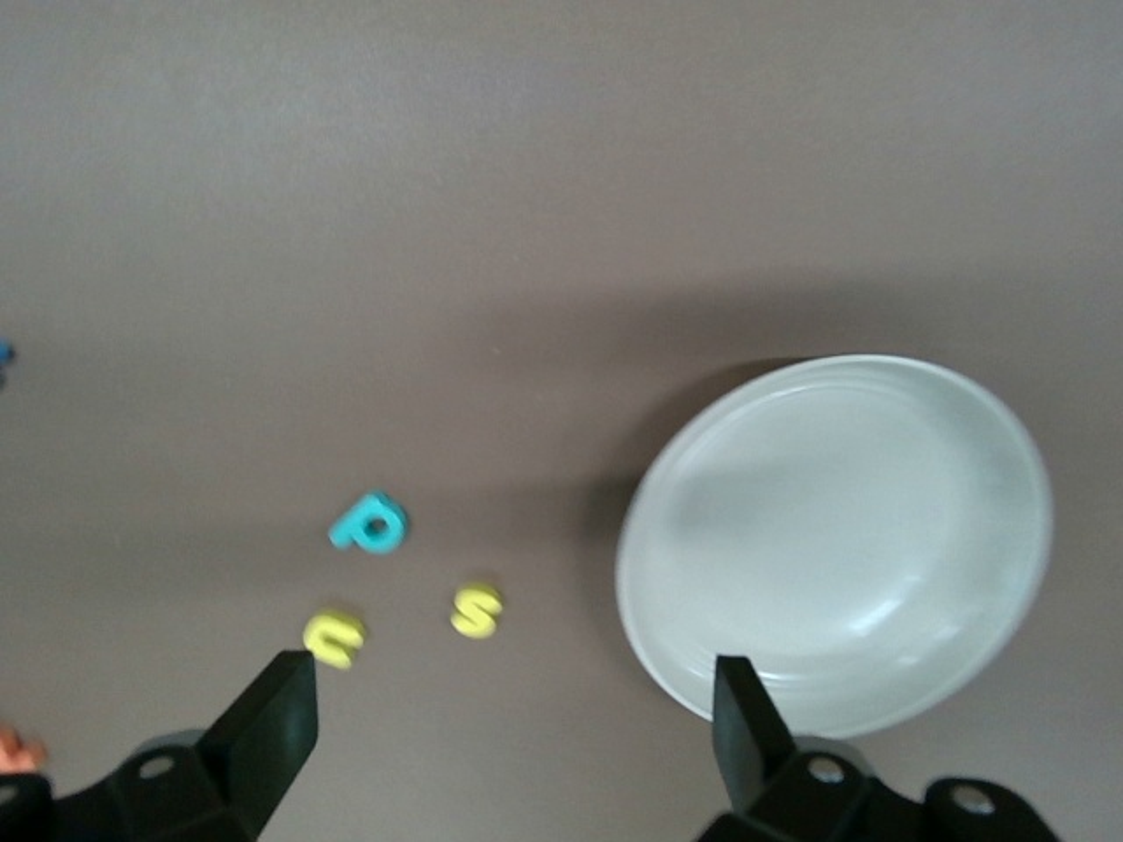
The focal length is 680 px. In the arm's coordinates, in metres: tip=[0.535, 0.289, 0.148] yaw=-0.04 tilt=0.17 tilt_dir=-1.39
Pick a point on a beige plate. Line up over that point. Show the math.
Beige plate: at (834, 544)
Spot straight below the gripper: (525, 461)
Gap right in the image ≈ 0.148 m
Gap up in the image ≈ -0.045 m
Image right, in the arm's axes = (cos(yaw), sin(yaw)) = (cos(-0.04), sin(-0.04)) = (0.999, -0.040)
Image up, in the arm's axes = (-sin(yaw), cos(yaw)) = (0.040, 0.999)
Move = gap right · image right + gap up · image up = 0.148 · (0.999, -0.040) + (-0.045) · (0.040, 0.999) = (0.146, -0.051) m
Target = tip + move = (0.535, 0.289) + (0.146, -0.051) = (0.681, 0.238) m
Distance to move = √(0.146² + (-0.051)²) = 0.155 m
Lined up before the move (within 0.02 m)? 0.155 ≥ 0.02, so no
